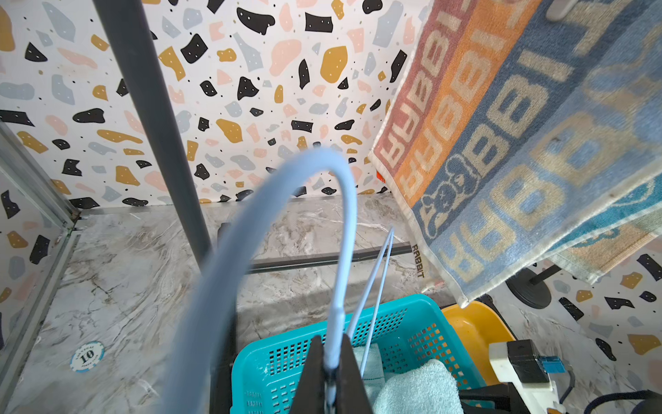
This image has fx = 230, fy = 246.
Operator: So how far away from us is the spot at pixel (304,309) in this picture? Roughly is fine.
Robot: about 48cm
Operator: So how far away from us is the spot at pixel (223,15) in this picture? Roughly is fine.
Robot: about 36cm
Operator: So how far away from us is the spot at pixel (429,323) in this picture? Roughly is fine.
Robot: about 42cm
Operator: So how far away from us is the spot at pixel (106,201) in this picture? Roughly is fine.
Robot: about 54cm
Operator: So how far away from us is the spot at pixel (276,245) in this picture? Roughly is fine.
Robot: about 56cm
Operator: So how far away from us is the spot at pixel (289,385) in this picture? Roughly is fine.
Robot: about 39cm
